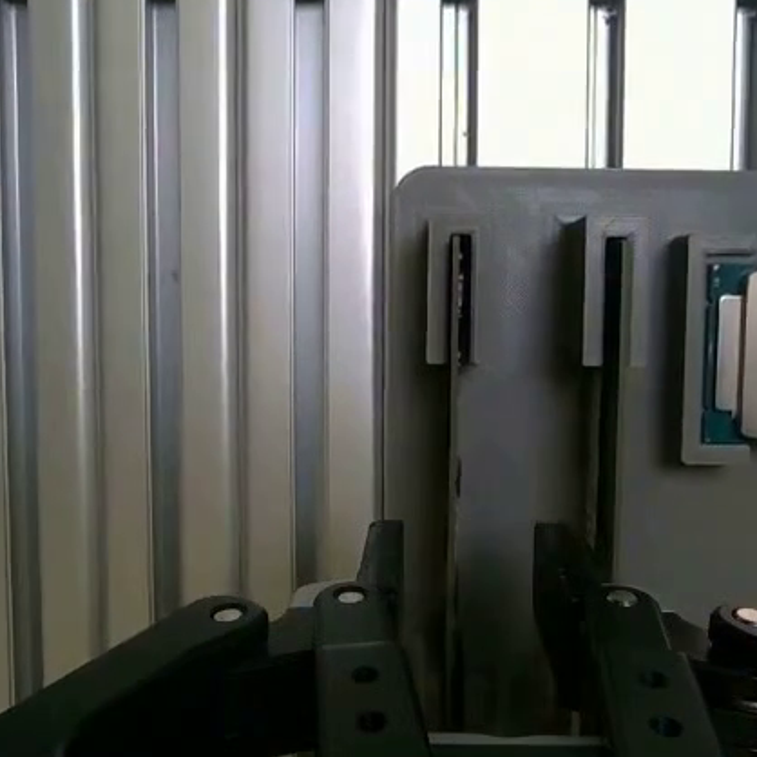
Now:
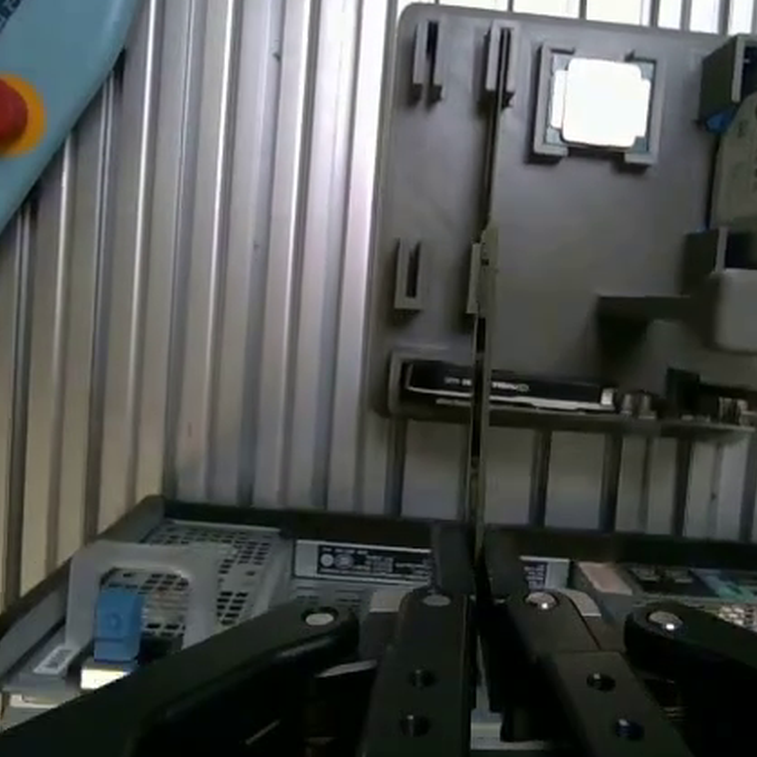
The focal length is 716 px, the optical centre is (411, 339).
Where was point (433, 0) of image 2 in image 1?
[464, 158]
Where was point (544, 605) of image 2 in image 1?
on the gripper
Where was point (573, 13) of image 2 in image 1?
[735, 151]
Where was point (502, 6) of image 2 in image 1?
[599, 147]
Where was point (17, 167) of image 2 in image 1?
out of view
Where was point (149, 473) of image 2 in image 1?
out of view
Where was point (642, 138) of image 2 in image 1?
out of view
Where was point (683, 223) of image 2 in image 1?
out of view
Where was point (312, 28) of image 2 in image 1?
[234, 221]
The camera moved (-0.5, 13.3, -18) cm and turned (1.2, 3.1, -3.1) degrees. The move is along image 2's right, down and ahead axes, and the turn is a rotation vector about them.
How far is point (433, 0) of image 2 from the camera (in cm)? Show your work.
Match in image 1: (464, 158)
Lens distortion: small
With the camera's turn undone = (464, 158) rotated by (-1.2, -3.1, 3.1) degrees = (434, 176)
Parallax in y = 176 − 0 = 176 px
Pixels from centre = 176 − 339 = -163 px
Depth = (focal length × move down − pixels from centre × move ahead) ÷ parallax = (716 × 13.3 − (-163) × (-18)) ÷ 176 = (9522.8 − 2934) ÷ 176 = 6588.8 ÷ 176 = 37.4 cm
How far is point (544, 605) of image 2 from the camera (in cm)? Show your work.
Match in image 1: it moves with the camera, so can't triangulate
Depth by eye ≈ 10.8 cm
